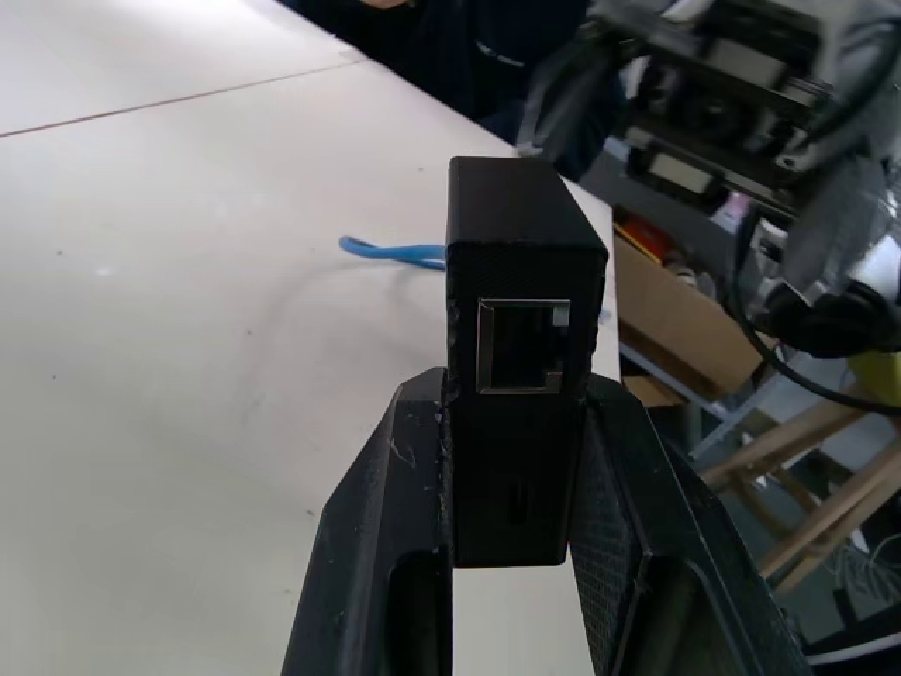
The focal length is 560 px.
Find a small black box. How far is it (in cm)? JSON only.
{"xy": [527, 257], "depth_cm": 7.3}
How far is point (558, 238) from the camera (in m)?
0.074
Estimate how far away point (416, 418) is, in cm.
7.7
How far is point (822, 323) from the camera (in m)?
0.297
